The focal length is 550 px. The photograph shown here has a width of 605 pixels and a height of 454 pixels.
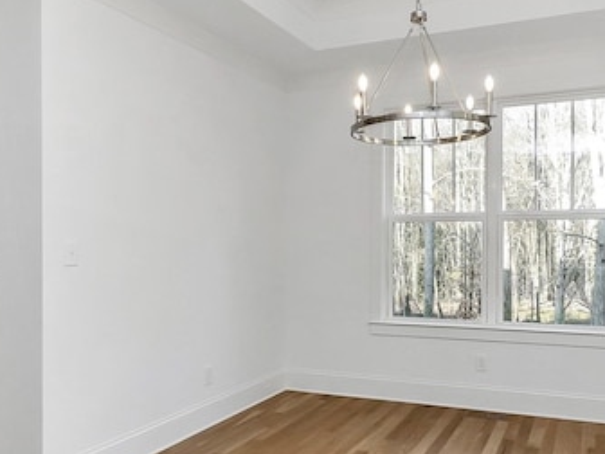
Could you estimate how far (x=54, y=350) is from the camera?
292 centimetres

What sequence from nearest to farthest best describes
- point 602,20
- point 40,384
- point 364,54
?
point 40,384 → point 602,20 → point 364,54

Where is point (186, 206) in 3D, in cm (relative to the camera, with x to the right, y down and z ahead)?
(-76, -13, 383)

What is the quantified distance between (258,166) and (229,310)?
1.20 meters

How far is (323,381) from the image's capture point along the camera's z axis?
4675 mm

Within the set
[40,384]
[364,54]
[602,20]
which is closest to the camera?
[40,384]

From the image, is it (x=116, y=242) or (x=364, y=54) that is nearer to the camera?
(x=116, y=242)

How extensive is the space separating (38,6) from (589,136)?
11.6ft

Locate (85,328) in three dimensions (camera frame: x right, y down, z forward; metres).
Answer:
(-1.14, 0.55, 3.09)

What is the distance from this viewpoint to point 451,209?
4.35 meters

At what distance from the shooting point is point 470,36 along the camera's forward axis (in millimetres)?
3777

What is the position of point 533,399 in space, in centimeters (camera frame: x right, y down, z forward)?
(173, 129, 383)

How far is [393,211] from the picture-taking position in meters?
4.58

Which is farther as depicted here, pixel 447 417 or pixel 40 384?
pixel 447 417

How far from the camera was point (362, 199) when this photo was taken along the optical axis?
4.58 meters

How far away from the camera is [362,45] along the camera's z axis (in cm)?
406

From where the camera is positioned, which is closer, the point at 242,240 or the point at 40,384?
the point at 40,384

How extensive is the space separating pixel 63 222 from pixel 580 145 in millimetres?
3431

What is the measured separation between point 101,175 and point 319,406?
2.37m

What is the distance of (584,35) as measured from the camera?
12.0 ft

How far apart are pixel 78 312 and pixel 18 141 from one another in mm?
910

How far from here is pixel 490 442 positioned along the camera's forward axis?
335 centimetres

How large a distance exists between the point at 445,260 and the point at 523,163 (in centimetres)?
98
